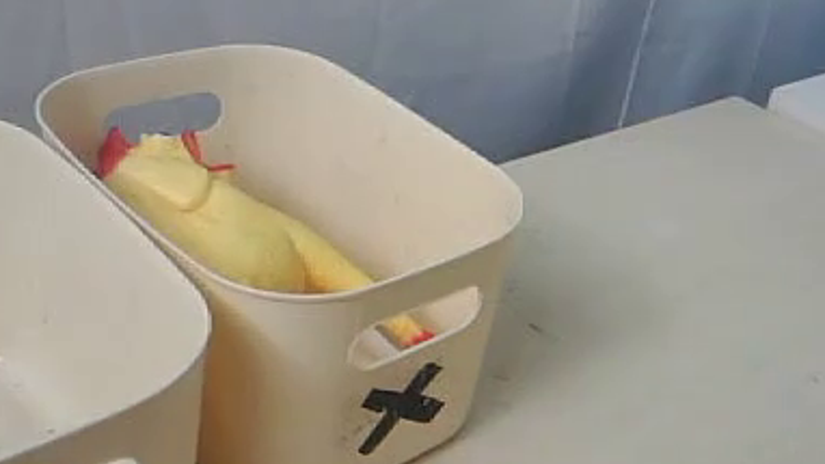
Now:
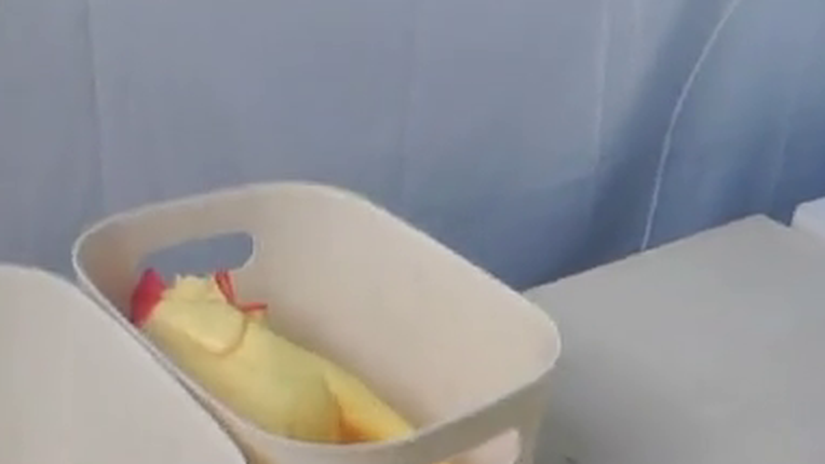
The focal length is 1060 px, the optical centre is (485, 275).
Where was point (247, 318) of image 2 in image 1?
[213, 176]
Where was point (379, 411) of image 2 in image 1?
[341, 266]
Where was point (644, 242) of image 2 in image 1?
[621, 120]
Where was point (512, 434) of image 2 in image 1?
[472, 291]
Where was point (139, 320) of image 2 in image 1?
[103, 173]
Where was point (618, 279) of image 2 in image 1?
[590, 155]
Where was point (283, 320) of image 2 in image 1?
[249, 179]
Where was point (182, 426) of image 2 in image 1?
[143, 268]
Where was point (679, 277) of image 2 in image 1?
[650, 154]
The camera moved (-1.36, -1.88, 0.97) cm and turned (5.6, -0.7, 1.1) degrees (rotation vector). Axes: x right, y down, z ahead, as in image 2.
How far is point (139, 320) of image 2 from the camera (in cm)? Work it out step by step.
Match in image 1: (103, 173)
Lens distortion: small
With the camera's turn undone = (103, 173) rotated by (-5.6, 0.7, -1.1) degrees = (118, 284)
Disparity in y = 284 - 320 = -36 px
Pixels from centre = 284 - 275 = 9 px
Depth = (focal length * move down - pixels from centre * move ahead) / disparity = (1060 * (-1.88) - 9 * 0.97) / (-36) = (-1992.8 - 8.73) / (-36) = -2001.53 / (-36) = 55.6 cm
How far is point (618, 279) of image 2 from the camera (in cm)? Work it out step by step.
Match in image 1: (590, 155)
Lens distortion: small
With the camera's turn undone = (590, 155) rotated by (-5.6, 0.7, -1.1) degrees = (601, 257)
Disparity in y = 257 - 279 = -22 px
Pixels from centre = 257 - 275 = -18 px
Depth = (focal length * move down - pixels from centre * move ahead) / disparity = (1060 * (-1.88) - (-18) * 0.97) / (-22) = (-1992.8 - (-17.46)) / (-22) = -1975.34 / (-22) = 89.8 cm
